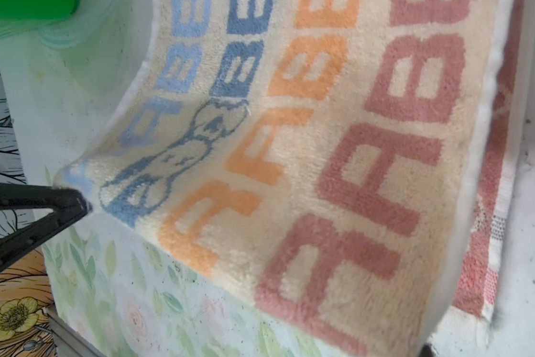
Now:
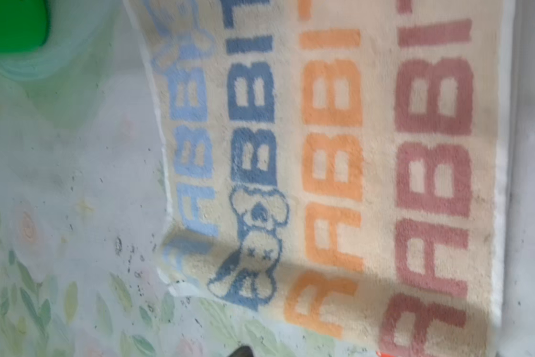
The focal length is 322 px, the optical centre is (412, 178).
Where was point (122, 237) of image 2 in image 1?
hidden
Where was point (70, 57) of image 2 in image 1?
[98, 23]
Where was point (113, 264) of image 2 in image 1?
hidden
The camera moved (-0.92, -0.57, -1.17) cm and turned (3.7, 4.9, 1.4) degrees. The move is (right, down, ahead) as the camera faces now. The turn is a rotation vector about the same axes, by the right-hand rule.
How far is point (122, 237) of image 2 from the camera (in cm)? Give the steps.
Same point in image 1: hidden, so can't triangulate
Depth ≈ 30.4 cm
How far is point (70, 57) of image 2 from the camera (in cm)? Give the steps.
Same point in image 1: (98, 23)
Lens distortion: small, but non-square pixels can throw off triangulation
Depth ≈ 29.6 cm
